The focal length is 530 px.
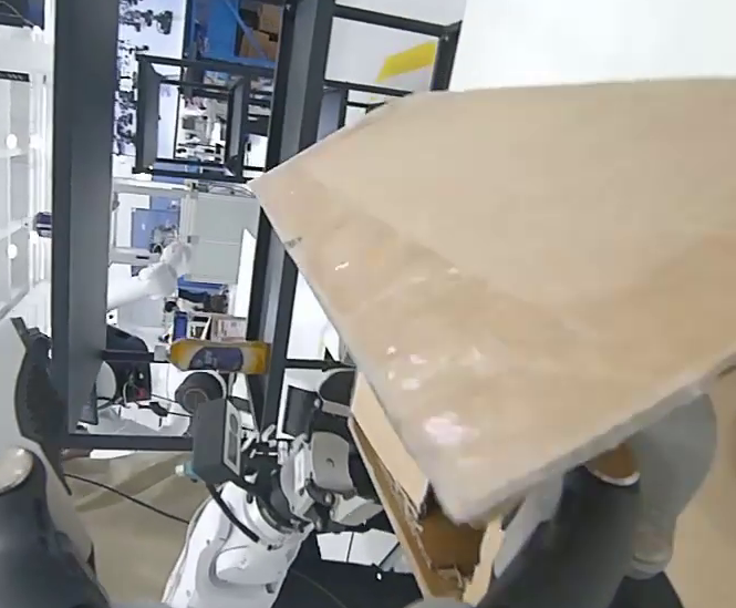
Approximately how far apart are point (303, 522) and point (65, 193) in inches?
21.03

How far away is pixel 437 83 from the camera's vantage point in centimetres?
116.1

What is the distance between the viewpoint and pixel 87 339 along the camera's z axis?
2.902 feet

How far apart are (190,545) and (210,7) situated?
11.016 ft

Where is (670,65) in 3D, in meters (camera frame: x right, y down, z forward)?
(0.195, -0.151, 0.344)

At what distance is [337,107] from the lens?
1.72 metres

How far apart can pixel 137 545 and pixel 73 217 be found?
53.7cm

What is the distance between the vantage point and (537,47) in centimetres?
47.9

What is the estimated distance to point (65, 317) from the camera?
74.1 centimetres

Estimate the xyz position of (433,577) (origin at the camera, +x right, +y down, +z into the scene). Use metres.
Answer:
(0.032, 0.137, 0.281)

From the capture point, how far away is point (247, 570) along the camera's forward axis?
0.53 meters

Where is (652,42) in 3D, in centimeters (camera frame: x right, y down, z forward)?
(19.2, -17.3, 35.7)

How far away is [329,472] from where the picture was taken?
464 mm

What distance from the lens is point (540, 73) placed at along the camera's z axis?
47.5 cm

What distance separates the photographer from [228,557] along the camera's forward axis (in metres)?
0.54
